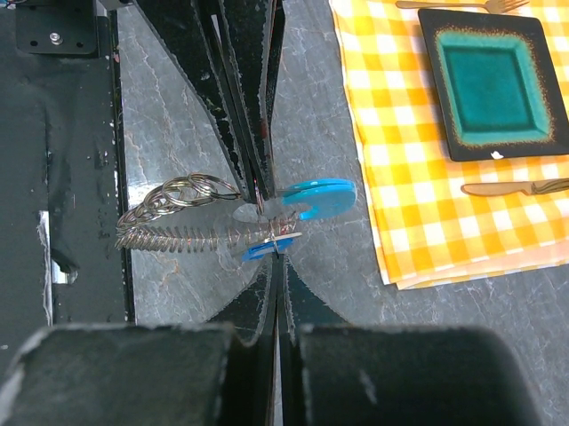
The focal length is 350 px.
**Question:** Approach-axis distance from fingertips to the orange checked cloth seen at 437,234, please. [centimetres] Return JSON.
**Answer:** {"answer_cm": 16.3}

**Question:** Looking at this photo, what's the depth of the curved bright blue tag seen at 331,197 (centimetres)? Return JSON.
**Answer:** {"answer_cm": 16.3}

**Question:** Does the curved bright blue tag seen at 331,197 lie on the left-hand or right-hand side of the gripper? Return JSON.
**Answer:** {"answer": "right"}

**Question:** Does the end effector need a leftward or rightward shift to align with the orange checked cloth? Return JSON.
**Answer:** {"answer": "right"}

